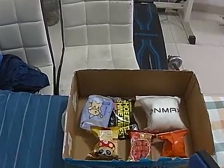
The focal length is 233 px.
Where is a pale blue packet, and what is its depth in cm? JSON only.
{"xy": [95, 116], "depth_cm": 59.2}
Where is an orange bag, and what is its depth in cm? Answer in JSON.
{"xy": [173, 141], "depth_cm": 52.7}
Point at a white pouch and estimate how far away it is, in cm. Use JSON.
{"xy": [158, 116], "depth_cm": 56.5}
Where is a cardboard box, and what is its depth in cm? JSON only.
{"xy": [199, 113], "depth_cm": 53.8}
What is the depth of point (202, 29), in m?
2.10
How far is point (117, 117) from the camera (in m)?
0.60
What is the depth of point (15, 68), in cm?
107.7
